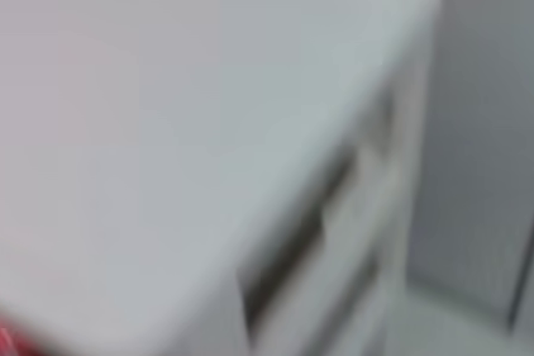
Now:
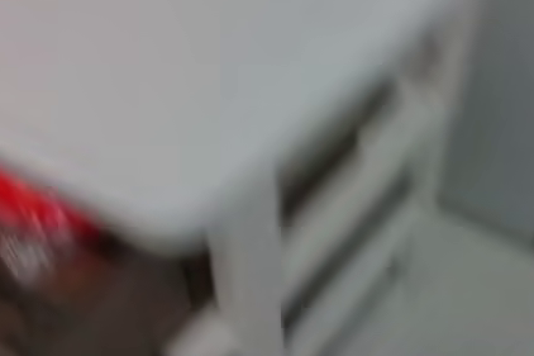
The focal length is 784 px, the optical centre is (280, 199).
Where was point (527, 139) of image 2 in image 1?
[495, 215]
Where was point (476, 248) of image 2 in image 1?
[450, 326]
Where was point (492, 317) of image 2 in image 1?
out of view
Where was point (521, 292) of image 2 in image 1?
out of view
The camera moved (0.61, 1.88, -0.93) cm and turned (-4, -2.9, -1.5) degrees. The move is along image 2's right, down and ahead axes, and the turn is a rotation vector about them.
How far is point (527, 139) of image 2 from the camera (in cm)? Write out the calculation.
Same point in image 1: (495, 215)
Lens distortion: small
Without the rotation = (495, 215) rotated by (4, 2.9, 1.5) degrees = (539, 166)
Parallax in y = 166 − 139 = 27 px
Pixels from centre = 166 − 199 = -33 px
Depth = (focal length × move down − pixels from centre × move ahead) ÷ parallax = (784 × 1.88 − (-33) × (-0.93)) ÷ 27 = (1473.92 − 30.69) ÷ 27 = 1443.23 ÷ 27 = 53.5 cm
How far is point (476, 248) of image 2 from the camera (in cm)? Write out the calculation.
Same point in image 1: (450, 326)
Lens distortion: small
Without the rotation = (450, 326) rotated by (4, 2.9, 1.5) degrees = (488, 276)
Parallax in y = 276 − 248 = 28 px
Pixels from centre = 276 − 199 = 77 px
Depth = (focal length × move down − pixels from centre × move ahead) ÷ parallax = (784 × 1.88 − 77 × (-0.93)) ÷ 28 = (1473.92 − (-71.61)) ÷ 28 = 1545.53 ÷ 28 = 55.2 cm
